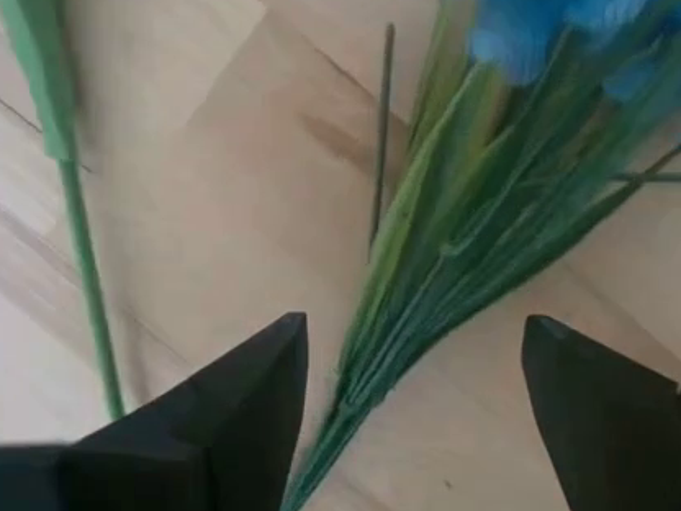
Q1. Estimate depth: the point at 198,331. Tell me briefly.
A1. From the viewpoint of this photo, the point at 198,331 is 159mm away.

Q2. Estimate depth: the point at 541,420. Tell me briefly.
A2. From the viewpoint of this photo, the point at 541,420 is 94mm away.

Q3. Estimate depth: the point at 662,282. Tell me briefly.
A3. From the viewpoint of this photo, the point at 662,282 is 134mm away.

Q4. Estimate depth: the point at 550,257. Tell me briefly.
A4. From the viewpoint of this photo, the point at 550,257 is 131mm away.

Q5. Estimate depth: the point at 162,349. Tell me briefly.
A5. From the viewpoint of this photo, the point at 162,349 is 163mm away.

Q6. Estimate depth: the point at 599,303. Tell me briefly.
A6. From the viewpoint of this photo, the point at 599,303 is 138mm away.

